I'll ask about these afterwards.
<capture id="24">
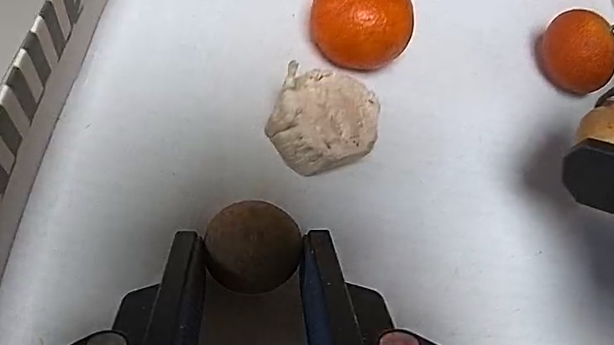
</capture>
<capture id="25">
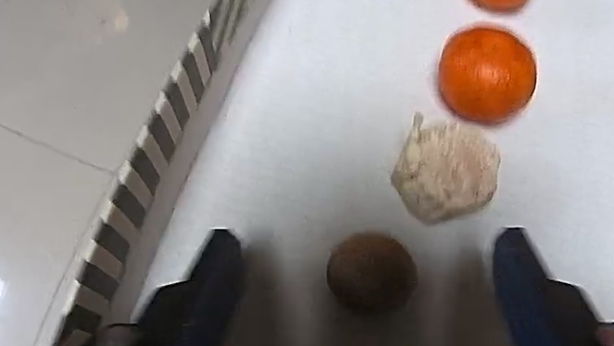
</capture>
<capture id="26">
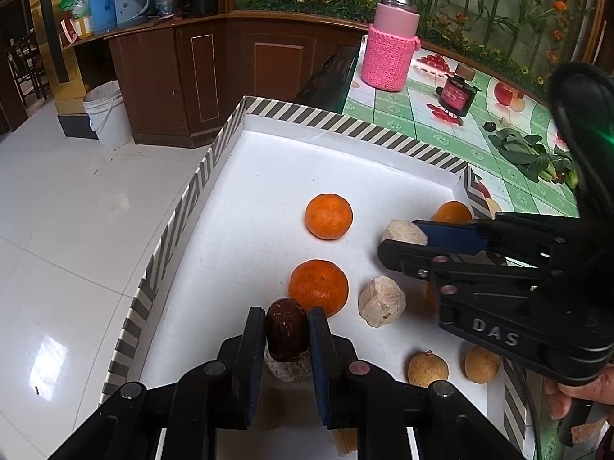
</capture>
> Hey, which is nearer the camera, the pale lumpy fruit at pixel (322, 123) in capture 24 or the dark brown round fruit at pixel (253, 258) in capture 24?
dark brown round fruit
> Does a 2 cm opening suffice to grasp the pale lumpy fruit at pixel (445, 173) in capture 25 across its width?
No
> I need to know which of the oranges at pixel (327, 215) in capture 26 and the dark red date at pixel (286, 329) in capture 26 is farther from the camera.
oranges
